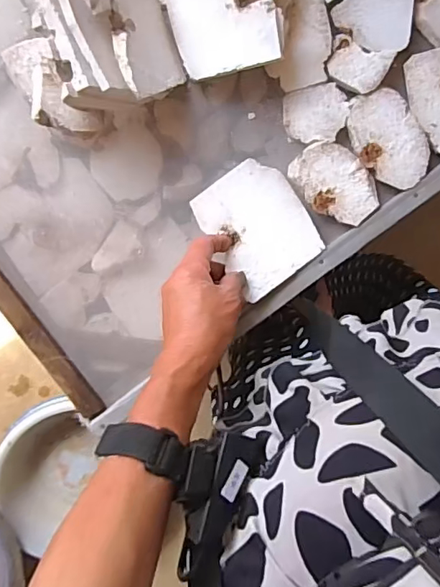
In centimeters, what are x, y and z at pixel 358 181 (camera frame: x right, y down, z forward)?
(13.4, -10.8, 48.5)

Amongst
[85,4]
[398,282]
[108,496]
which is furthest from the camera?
[398,282]

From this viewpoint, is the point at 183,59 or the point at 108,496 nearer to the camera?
the point at 108,496

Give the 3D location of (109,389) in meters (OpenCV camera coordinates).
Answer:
(-0.111, 0.094, 0.565)

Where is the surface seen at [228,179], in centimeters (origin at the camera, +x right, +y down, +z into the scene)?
(0.8, -11.0, 48.8)

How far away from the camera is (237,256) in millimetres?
496

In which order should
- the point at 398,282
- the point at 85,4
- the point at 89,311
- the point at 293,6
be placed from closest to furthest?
1. the point at 85,4
2. the point at 293,6
3. the point at 89,311
4. the point at 398,282

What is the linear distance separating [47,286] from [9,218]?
0.253 feet

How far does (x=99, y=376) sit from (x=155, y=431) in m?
0.207

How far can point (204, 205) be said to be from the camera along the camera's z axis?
490mm

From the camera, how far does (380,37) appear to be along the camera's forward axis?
1.498ft

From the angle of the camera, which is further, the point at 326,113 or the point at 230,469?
the point at 326,113

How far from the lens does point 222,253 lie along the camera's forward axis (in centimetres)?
49.0

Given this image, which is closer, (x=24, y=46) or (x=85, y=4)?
(x=85, y=4)

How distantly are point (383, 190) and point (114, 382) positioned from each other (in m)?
0.335

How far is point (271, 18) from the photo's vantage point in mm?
420

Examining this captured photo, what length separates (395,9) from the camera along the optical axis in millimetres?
446

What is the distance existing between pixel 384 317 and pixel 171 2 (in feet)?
1.146

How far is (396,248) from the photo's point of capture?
4.090 feet

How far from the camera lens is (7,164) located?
51.2 cm

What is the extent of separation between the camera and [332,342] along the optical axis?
0.433 m

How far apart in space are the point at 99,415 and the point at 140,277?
137mm

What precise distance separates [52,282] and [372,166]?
13.37 inches
